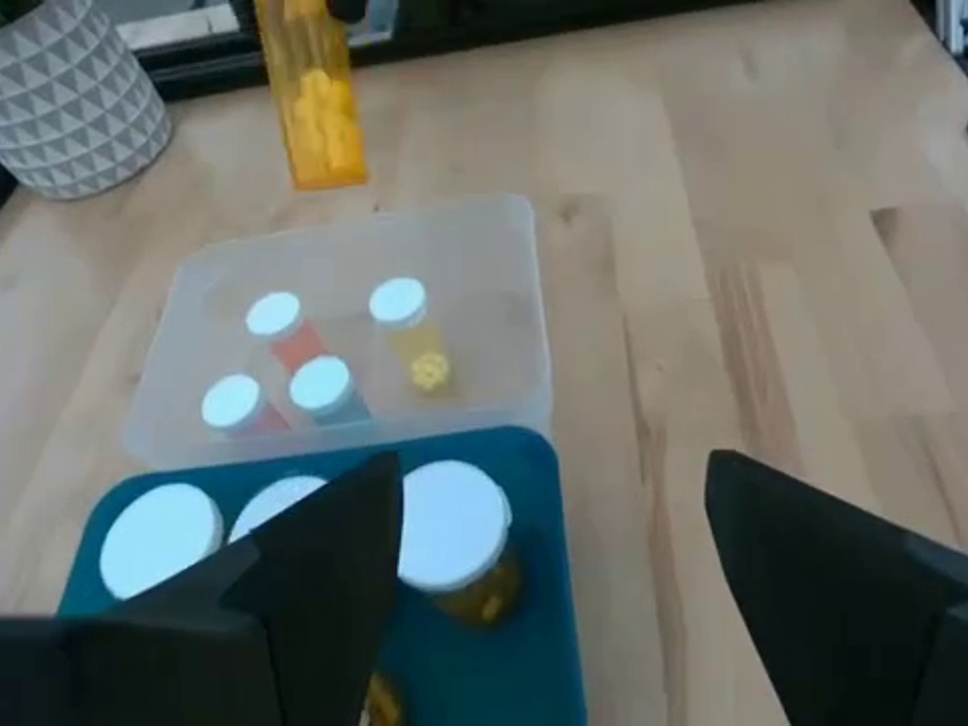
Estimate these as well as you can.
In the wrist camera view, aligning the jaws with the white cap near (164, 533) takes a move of 13.4cm to the left and 8.3cm down.
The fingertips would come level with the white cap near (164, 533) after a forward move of 10.7cm.
